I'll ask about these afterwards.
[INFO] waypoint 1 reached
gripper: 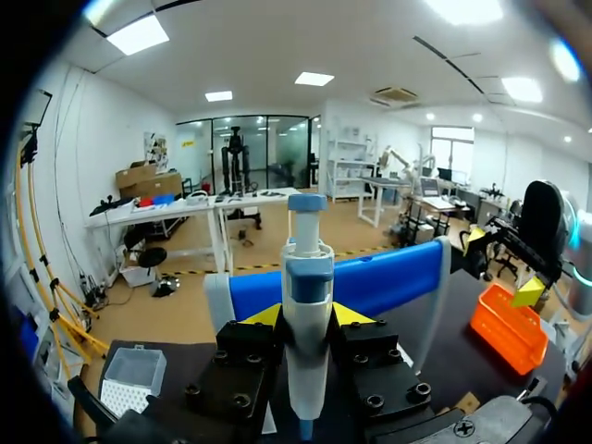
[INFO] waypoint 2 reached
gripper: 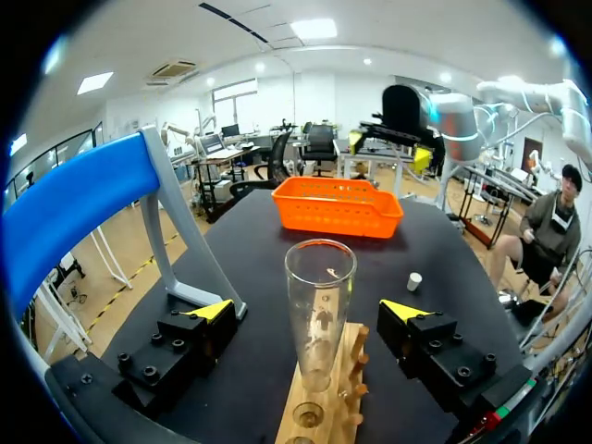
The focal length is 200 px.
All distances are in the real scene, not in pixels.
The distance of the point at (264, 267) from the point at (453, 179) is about 543 centimeters.
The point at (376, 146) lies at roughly 197 centimeters from the camera.
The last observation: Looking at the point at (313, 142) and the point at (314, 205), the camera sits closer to the point at (314, 205).
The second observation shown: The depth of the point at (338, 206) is 40 centimeters.
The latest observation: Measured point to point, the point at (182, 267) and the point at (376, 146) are 220 centimeters apart.
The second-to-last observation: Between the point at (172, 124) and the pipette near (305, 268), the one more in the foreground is the pipette near (305, 268).
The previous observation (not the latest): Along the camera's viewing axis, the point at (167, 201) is 150 centimeters out.
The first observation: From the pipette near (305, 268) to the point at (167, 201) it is 195 centimeters.
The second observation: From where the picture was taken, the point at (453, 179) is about 389 centimeters away.
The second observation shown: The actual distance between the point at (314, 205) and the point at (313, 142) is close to 289 centimeters.
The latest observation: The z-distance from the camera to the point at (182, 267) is 35 centimeters.
